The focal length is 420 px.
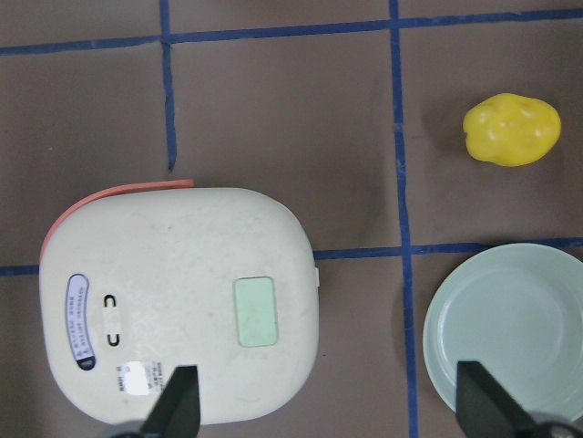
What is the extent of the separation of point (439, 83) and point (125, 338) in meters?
0.385

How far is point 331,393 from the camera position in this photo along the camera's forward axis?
0.461 metres

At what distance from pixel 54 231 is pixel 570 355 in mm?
502

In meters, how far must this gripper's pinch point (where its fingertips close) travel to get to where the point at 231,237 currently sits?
0.134

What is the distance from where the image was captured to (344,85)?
1.476ft

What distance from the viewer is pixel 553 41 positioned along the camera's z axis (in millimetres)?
442

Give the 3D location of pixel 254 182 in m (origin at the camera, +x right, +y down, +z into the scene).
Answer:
(-0.046, -0.037, 0.455)

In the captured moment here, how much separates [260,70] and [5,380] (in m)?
0.448

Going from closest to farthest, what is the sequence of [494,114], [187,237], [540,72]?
1. [187,237]
2. [494,114]
3. [540,72]

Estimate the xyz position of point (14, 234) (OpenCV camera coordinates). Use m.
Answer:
(-0.314, 0.020, 0.465)

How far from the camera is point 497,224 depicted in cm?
45.0

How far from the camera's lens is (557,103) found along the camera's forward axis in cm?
44.4

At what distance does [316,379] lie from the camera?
1.511 ft

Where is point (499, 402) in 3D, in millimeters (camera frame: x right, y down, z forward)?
(57, 52, 118)

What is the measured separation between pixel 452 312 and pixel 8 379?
0.497m

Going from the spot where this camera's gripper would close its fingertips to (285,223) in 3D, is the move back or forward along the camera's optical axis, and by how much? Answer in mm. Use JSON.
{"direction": "forward", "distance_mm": 125}

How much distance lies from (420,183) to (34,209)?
1.389 feet

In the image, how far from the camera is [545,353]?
44.7 cm

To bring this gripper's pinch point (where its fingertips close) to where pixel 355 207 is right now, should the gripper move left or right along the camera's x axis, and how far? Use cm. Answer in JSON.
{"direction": "right", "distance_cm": 5.2}

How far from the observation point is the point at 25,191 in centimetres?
46.3

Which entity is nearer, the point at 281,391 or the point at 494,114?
the point at 281,391

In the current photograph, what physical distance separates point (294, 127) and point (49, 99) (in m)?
0.270

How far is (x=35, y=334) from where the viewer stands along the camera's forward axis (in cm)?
46.9

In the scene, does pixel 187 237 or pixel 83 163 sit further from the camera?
pixel 83 163

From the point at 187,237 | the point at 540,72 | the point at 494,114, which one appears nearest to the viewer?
the point at 187,237

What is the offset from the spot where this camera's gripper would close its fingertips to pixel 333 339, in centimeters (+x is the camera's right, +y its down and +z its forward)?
(2.9, 7.5, 29.9)

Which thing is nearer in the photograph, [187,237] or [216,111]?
[187,237]
